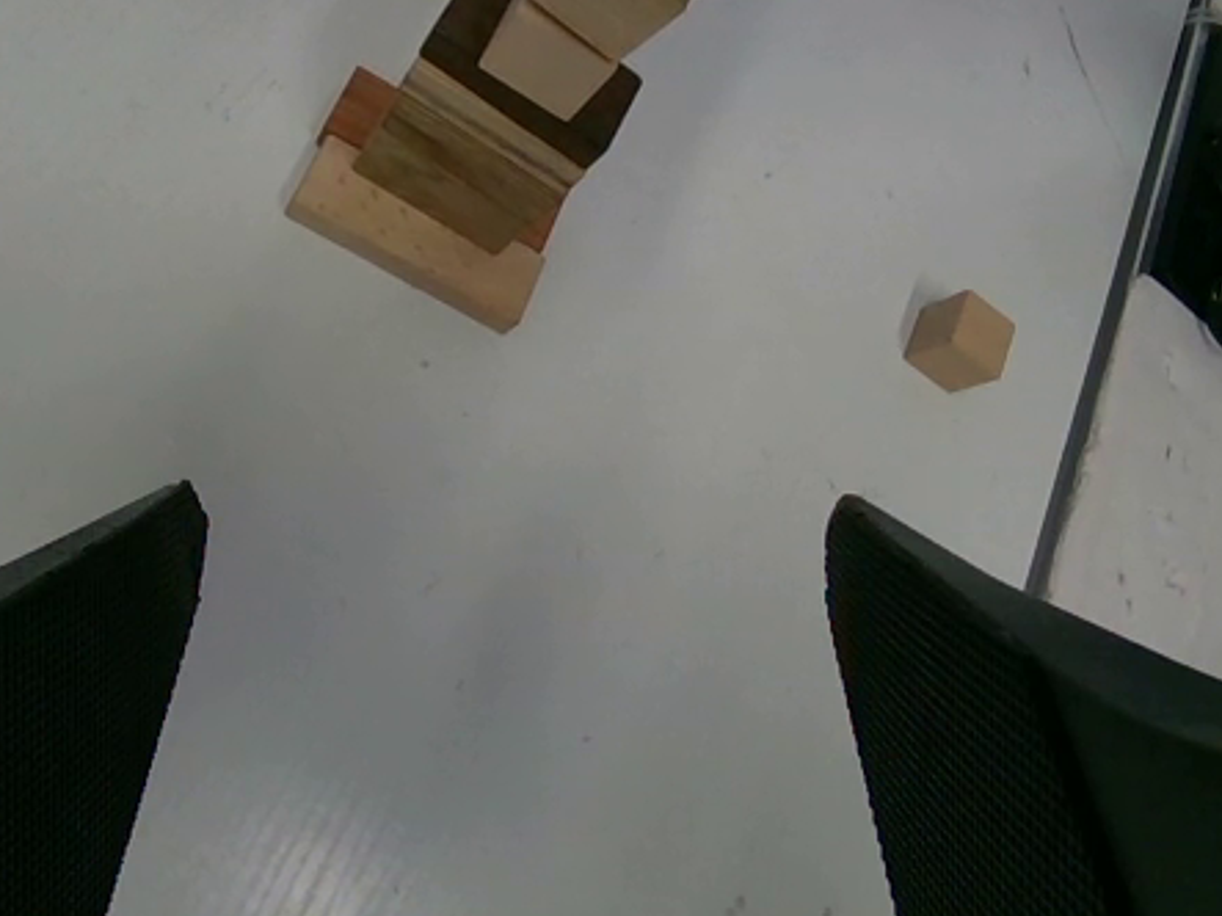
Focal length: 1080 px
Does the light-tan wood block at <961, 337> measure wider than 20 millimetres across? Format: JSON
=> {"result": true}
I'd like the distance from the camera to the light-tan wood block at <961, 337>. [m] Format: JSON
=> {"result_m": 0.458}
